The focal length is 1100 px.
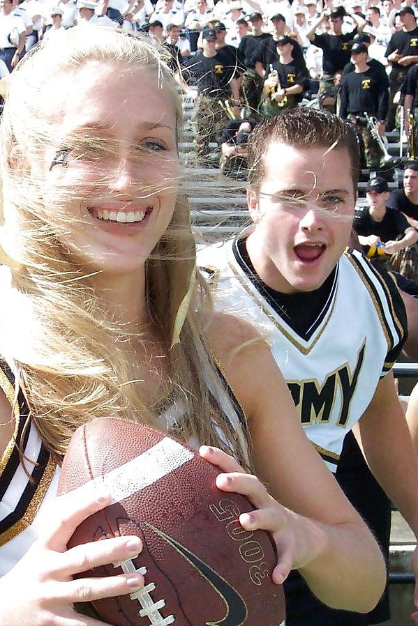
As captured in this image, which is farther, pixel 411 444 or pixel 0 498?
pixel 411 444

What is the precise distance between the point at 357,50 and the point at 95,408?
11988 millimetres

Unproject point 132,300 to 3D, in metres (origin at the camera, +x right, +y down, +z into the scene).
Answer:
(-0.11, -0.02, 1.64)

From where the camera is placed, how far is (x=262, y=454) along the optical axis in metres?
1.69

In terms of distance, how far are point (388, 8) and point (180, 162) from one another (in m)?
15.1

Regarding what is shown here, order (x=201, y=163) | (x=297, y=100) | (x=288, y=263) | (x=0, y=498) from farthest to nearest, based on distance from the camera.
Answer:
(x=297, y=100) > (x=288, y=263) > (x=201, y=163) > (x=0, y=498)

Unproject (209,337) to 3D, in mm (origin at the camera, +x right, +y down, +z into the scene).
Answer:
(1, 38, 1695)

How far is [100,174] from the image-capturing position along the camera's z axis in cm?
149

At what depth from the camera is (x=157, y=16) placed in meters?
16.5

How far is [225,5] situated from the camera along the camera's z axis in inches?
647

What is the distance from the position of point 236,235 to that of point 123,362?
0.60 meters

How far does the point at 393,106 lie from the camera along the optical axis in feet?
43.9

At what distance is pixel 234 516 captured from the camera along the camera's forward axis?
134cm

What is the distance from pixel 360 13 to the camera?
53.1 feet

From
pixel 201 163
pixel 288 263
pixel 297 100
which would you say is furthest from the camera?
pixel 297 100

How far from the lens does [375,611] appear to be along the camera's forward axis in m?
3.46

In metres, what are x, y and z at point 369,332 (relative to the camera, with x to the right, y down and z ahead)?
(0.41, 0.05, 2.81)

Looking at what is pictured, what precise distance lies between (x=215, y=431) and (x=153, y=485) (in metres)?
0.28

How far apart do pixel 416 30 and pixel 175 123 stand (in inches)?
501

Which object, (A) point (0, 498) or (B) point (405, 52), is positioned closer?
(A) point (0, 498)

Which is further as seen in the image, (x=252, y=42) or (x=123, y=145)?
(x=252, y=42)

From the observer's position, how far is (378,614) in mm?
3482

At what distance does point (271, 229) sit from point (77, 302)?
4.18 feet
